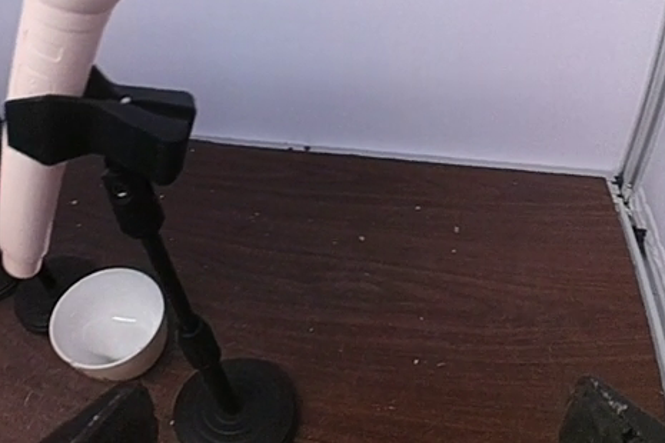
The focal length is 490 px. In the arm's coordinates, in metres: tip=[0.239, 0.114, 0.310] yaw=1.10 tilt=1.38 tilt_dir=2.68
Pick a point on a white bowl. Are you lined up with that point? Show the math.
White bowl: pixel (109, 327)
Where the gripper would land if lowered vertically: below the picture
Offset right in the picture: about -0.257 m
Offset up in the picture: about 0.205 m
Picture right, in the arm's axes = (cos(yaw), sin(yaw)) = (cos(1.10), sin(1.10)) = (0.454, 0.891)
Picture up, in the arm's axes = (-sin(yaw), cos(yaw)) = (-0.891, 0.454)
Move = offset right * picture right + offset up * picture up = -0.257 * (0.454, 0.891) + 0.205 * (-0.891, 0.454) = (-0.299, -0.136) m
New position = tip + move = (0.239, 0.114) + (-0.299, -0.136) = (-0.060, -0.022) m
Length of the move = sqrt((-0.299)^2 + (-0.136)^2) = 0.328 m
Lined up (within 0.02 m)? 0.328 >= 0.02, so no
